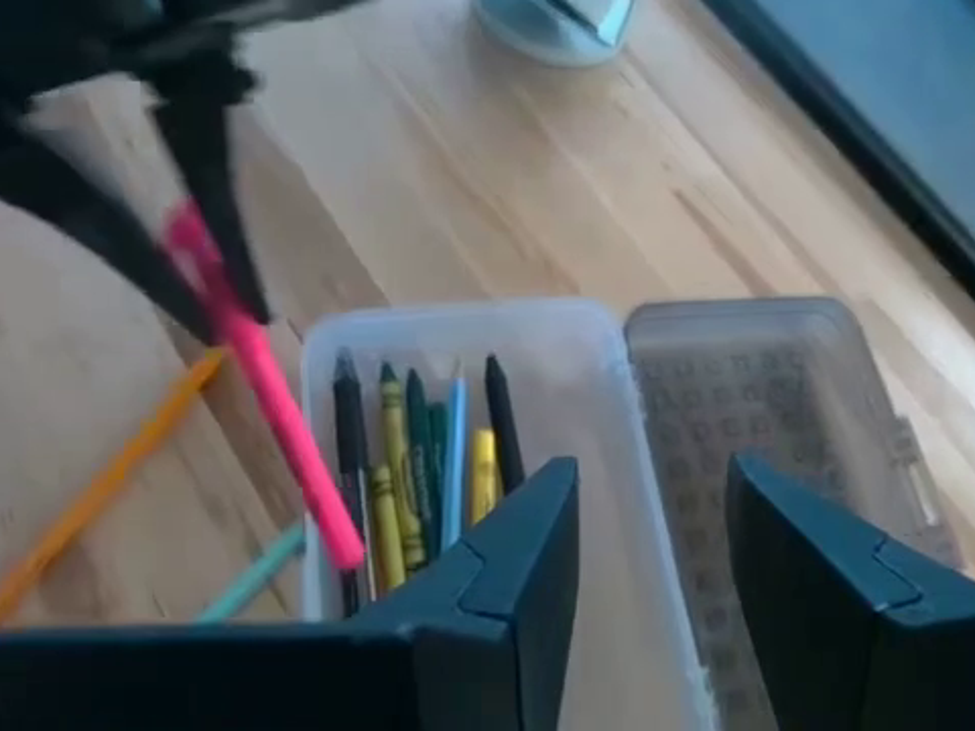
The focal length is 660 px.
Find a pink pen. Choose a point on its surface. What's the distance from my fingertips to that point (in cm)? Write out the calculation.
Where the fingertips would meet: at (649, 479), depth ≈ 10.9 cm
Pink pen: at (193, 250), depth ≈ 20.5 cm
Forward = object depth - fingertip depth = 20.5 - 10.9 = 9.6 cm
Right of the fingertips ≈ -13.3 cm
Down from the fingertips ≈ -5.5 cm
Total distance = √(forward² + right² + down²) = √(9.6² + (-13.3)² + (-5.5)²) = 17.3 cm
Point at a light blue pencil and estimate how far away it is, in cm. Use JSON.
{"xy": [256, 577], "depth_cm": 24.8}
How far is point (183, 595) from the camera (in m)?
0.240
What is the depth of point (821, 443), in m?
0.342
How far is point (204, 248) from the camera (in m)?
0.205
